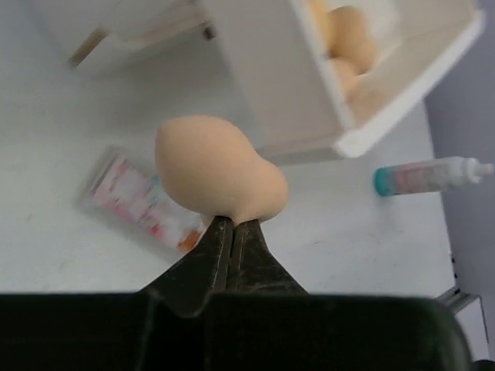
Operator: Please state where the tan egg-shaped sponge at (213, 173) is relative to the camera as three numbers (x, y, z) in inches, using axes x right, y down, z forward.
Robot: -0.5, -0.1, 5.1
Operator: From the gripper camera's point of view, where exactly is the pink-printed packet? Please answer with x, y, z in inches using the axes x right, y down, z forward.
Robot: -4.4, 0.3, 13.7
